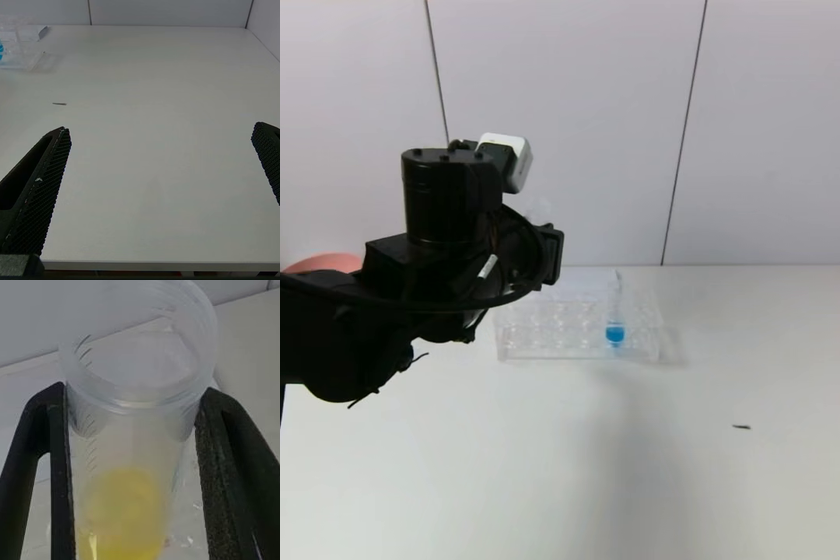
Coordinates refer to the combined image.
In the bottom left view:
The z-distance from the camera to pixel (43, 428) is 0.119 meters.
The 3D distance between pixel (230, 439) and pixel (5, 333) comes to 0.349 meters.
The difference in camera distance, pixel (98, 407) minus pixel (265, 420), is -0.306 meters.
